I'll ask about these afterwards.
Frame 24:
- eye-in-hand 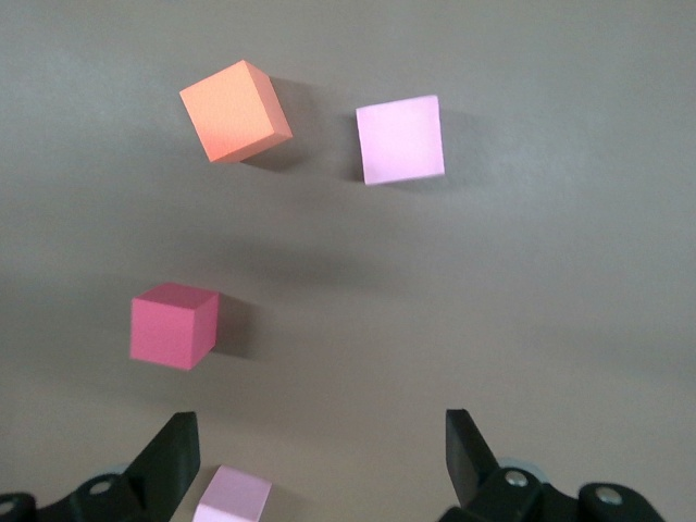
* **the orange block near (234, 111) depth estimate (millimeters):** 332
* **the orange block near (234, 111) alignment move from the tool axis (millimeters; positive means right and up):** [-80, 159]
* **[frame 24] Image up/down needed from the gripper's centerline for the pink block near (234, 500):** down
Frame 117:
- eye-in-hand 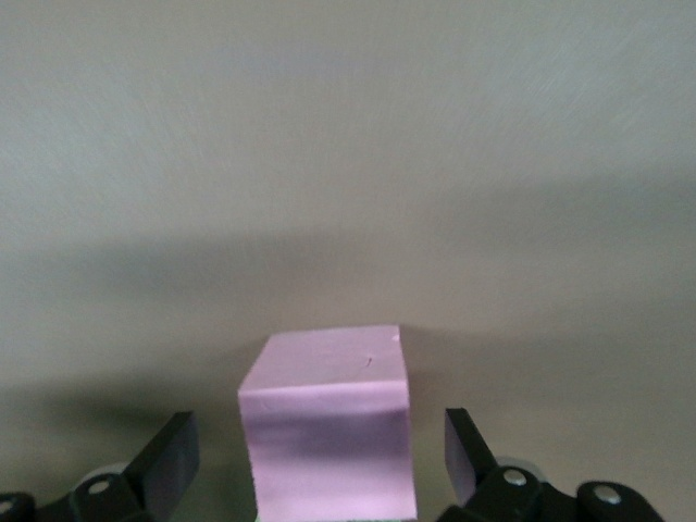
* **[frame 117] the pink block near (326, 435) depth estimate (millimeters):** 145
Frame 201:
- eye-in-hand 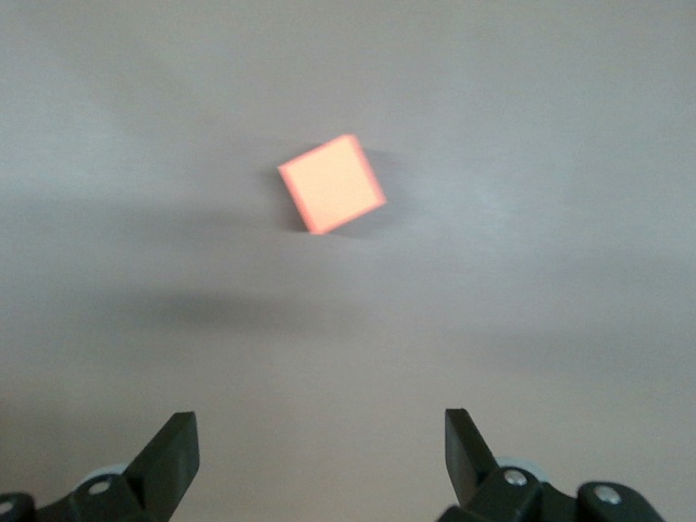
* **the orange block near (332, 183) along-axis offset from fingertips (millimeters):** 179
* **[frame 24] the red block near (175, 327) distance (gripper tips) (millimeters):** 267
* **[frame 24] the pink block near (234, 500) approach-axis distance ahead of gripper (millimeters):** 261
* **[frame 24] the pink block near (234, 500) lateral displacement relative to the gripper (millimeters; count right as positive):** -112
